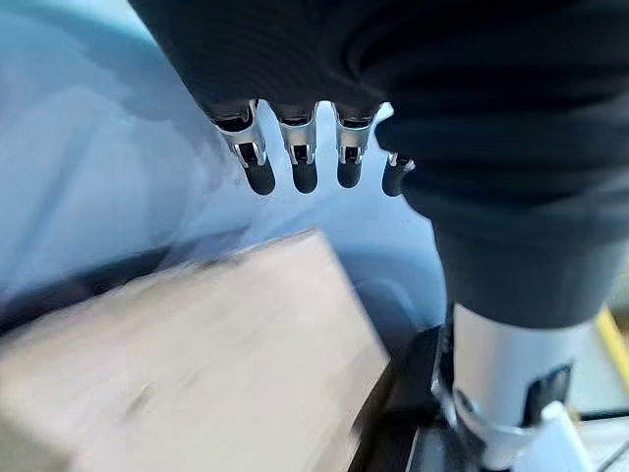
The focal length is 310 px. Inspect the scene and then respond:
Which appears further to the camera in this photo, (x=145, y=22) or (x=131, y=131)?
(x=131, y=131)

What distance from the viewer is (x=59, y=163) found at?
12.3 centimetres

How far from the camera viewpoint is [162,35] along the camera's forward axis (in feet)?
0.236

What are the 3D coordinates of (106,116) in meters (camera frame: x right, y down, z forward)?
(-0.089, -0.058, 0.129)

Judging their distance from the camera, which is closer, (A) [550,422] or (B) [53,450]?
(A) [550,422]

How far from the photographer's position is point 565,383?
6.7cm

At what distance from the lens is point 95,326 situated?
119 mm

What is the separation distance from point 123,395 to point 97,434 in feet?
0.043

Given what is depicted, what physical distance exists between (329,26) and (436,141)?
29 mm

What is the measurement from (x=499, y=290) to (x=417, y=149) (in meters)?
0.032

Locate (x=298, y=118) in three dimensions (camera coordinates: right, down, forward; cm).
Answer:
(-1.0, -6.1, 13.9)

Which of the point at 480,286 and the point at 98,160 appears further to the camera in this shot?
the point at 98,160

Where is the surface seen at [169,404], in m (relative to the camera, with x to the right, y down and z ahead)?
(-0.060, 0.060, 0.125)

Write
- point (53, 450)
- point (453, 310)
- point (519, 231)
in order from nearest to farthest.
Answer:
point (519, 231) < point (453, 310) < point (53, 450)

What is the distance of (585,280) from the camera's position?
0.054 metres

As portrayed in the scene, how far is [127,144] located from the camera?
13.8 centimetres

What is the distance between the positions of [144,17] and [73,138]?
0.083 m

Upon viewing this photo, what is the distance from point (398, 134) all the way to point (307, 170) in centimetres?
11.8

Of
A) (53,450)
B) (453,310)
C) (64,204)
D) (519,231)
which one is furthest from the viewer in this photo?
(64,204)

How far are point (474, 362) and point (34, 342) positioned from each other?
0.141m

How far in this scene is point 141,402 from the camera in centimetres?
11.8

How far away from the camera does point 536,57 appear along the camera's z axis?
4.1 cm

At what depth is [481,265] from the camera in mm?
61
